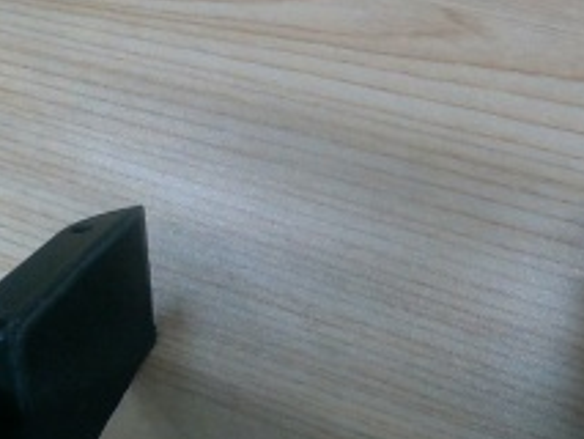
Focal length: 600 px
If you measured straight from the point at (x=165, y=149) to the point at (x=100, y=67) with a ruler, what would you get?
Answer: 2.8 cm
How far into the scene is the point at (x=530, y=215), counting from the camera?
Answer: 10.9 cm
How far is the point at (x=100, y=67) from where the picture was taken?
Answer: 13.2 cm
please estimate depth for the point at (x=464, y=1)
Answer: 13.5 cm
Tell which is farther away: the point at (x=346, y=426) or the point at (x=401, y=31).
Answer: the point at (x=401, y=31)
Depth reading at the point at (x=527, y=363)?
Answer: 9.7 cm
